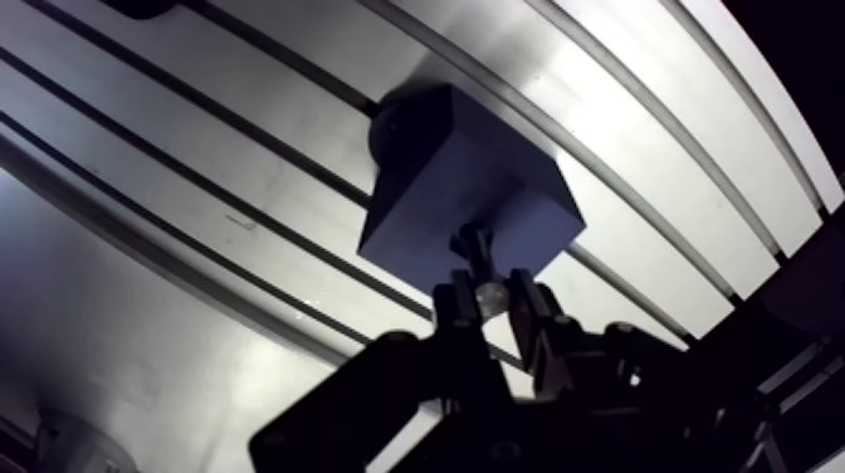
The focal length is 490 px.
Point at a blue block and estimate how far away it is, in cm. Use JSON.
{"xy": [464, 175], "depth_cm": 19.3}
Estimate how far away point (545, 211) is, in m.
0.200
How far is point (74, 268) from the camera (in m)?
0.318
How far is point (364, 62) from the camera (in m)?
0.238
